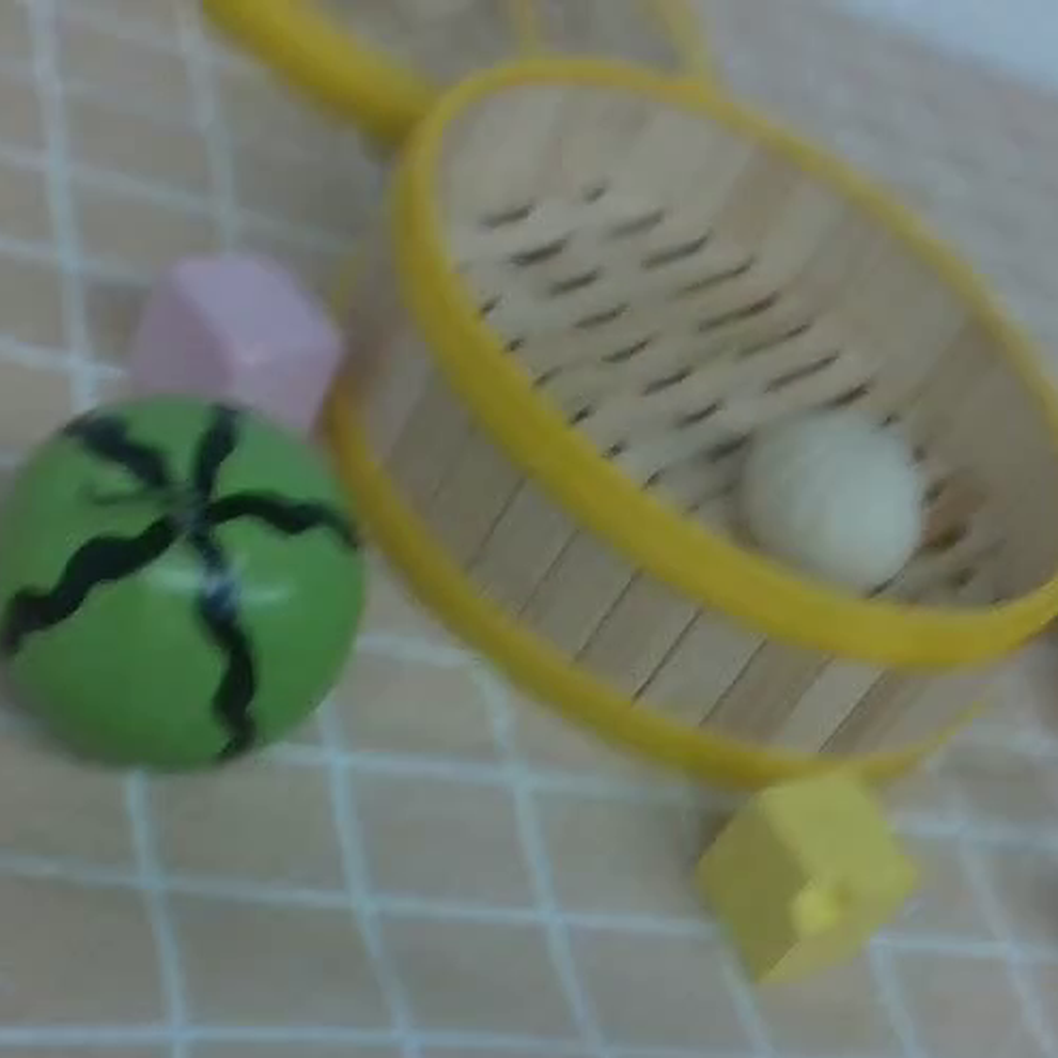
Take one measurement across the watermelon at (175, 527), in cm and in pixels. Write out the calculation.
True size ~ 7.4 cm
Endpoints: (175, 398), (175, 768)
Size in the image = 768 - 398 = 370 px
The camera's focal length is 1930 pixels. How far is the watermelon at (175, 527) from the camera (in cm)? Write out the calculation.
Depth = focal length * true size / size in the image = 1930 * 7.4 / 370 = 38.6 cm
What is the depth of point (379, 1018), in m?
0.404
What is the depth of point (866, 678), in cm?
48.9
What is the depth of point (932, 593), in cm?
56.7
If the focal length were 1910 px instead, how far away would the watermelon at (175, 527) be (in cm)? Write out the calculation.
Depth = focal length * true size / size in the image = 1910 * 7.4 / 370 = 38.2 cm
